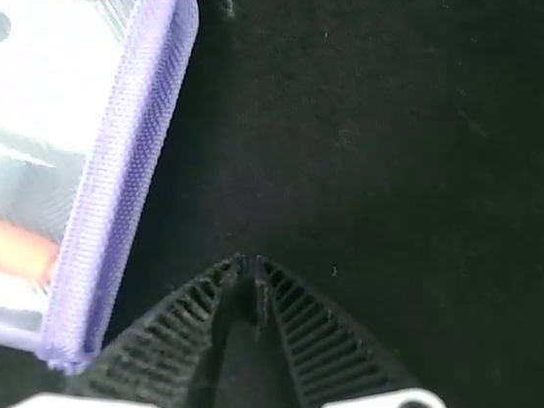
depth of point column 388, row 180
16.9 cm
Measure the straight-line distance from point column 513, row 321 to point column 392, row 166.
7.4 cm
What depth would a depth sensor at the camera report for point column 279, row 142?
17.0 cm
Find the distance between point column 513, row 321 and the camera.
16.5 cm
